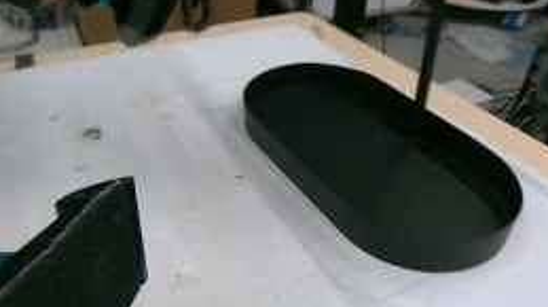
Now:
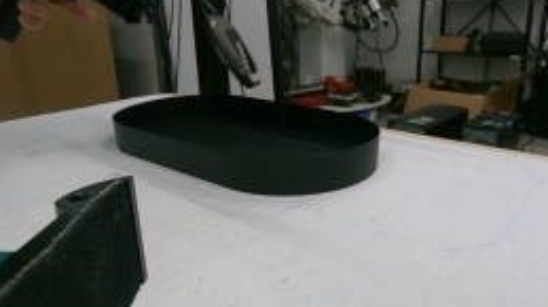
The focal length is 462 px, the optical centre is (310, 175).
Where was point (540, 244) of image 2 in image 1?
out of view
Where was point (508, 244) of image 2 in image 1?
out of view
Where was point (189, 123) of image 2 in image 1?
[318, 96]
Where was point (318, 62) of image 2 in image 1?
out of view
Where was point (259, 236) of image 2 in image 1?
out of view
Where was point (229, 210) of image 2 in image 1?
[340, 278]
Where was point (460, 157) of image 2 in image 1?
out of view
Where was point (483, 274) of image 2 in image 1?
out of view
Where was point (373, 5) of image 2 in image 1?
out of view
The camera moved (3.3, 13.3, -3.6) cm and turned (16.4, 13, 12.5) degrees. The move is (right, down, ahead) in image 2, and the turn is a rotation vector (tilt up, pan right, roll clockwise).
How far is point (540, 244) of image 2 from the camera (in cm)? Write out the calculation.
Match in image 1: out of view, so can't triangulate
Estimated depth ~ 26.7 cm
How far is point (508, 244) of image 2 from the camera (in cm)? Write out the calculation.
Match in image 1: out of view, so can't triangulate
Estimated depth ~ 26.7 cm
